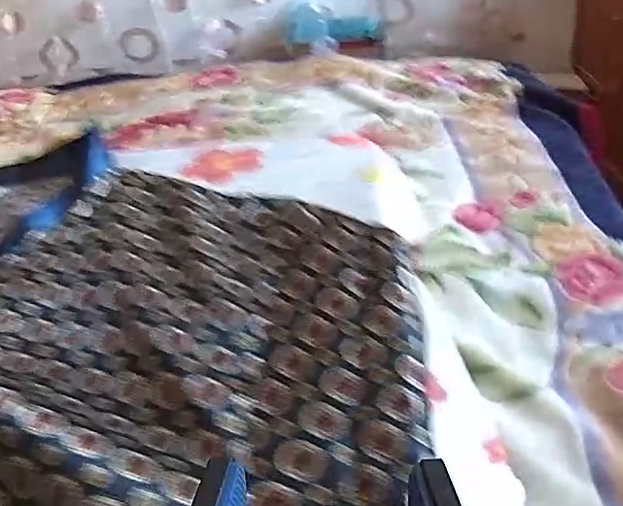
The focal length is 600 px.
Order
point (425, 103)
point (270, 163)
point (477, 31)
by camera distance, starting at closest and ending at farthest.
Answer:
1. point (270, 163)
2. point (425, 103)
3. point (477, 31)

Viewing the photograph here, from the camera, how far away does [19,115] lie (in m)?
1.225

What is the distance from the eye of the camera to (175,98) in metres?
1.205

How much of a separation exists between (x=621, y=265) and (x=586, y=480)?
0.334m

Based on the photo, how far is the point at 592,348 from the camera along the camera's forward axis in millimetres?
564

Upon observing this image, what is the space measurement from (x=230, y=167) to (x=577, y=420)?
37.5 centimetres

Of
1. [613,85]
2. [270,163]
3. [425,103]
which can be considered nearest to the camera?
[270,163]

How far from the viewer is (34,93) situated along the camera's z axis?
4.351ft

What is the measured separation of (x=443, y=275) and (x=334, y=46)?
1230mm

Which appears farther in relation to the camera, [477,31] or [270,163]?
[477,31]

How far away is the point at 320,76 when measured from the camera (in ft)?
4.054

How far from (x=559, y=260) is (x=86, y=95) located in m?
1.089

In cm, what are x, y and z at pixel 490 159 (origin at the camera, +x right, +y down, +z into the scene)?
(27.1, -14.7, 88.8)

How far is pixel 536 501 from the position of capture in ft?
1.394

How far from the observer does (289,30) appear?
1.844 metres

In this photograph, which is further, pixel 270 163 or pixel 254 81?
pixel 254 81

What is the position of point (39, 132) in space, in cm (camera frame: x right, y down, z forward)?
(-56.3, -26.2, 114.7)

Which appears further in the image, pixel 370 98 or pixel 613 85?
pixel 613 85

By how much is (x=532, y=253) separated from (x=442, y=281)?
13.2 centimetres

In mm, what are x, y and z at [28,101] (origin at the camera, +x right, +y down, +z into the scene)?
(-666, -374, 1285)

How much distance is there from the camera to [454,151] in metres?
0.916

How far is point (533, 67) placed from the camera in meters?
1.900

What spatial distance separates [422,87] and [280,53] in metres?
0.906
